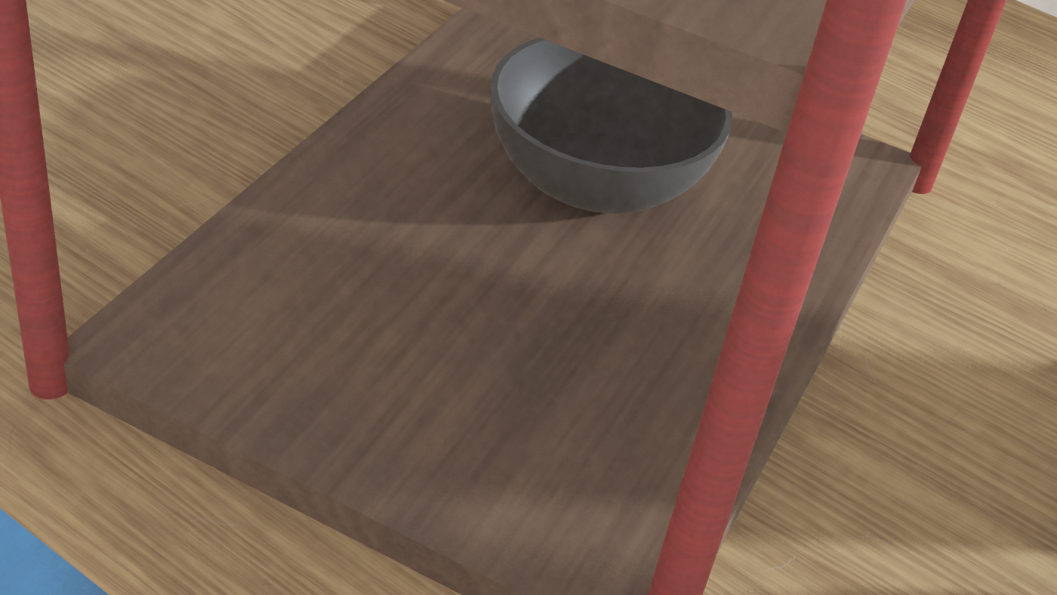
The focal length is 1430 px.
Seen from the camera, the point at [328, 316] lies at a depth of 22.2 inches.
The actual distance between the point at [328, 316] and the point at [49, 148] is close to 7.0 inches.
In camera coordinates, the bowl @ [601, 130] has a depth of 26.5 inches.
